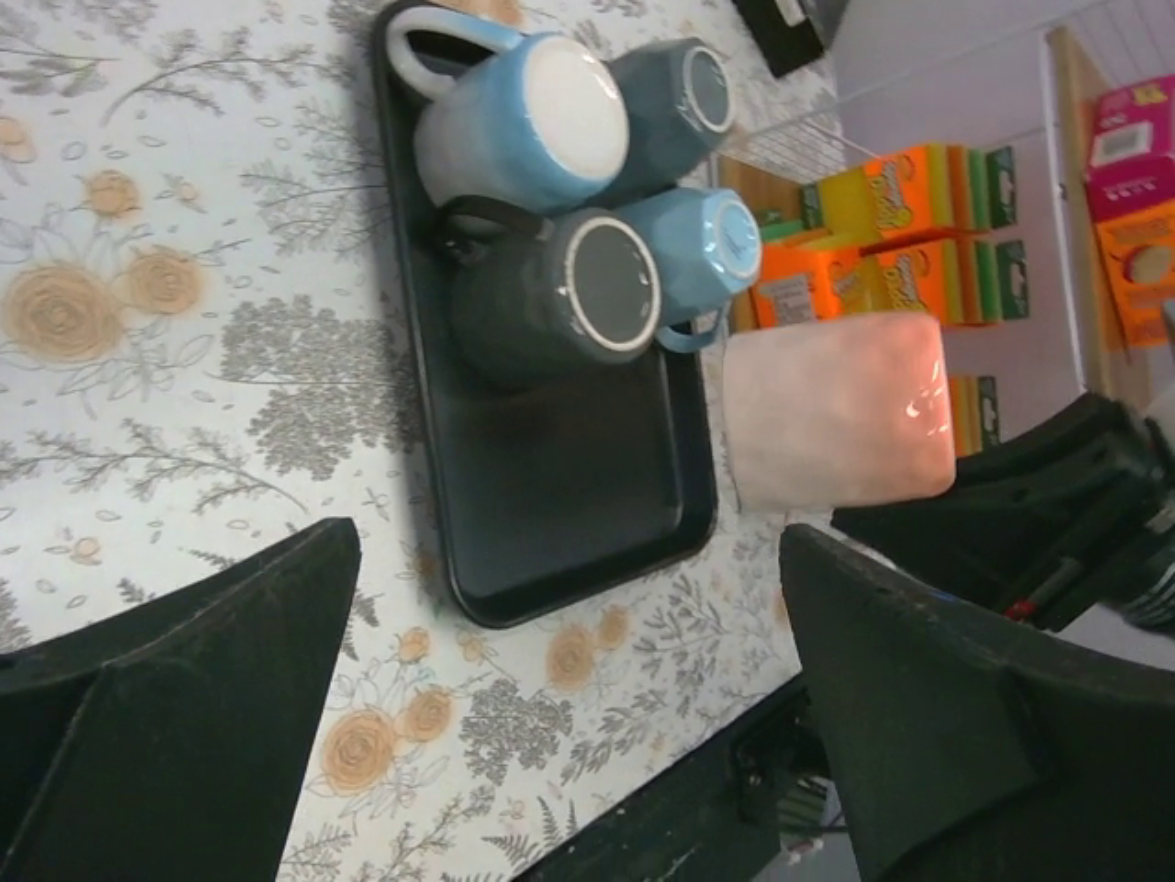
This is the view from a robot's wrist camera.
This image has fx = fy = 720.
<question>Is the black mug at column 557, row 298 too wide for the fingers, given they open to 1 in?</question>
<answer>Yes.</answer>
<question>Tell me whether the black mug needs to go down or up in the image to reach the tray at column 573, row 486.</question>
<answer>Down.</answer>
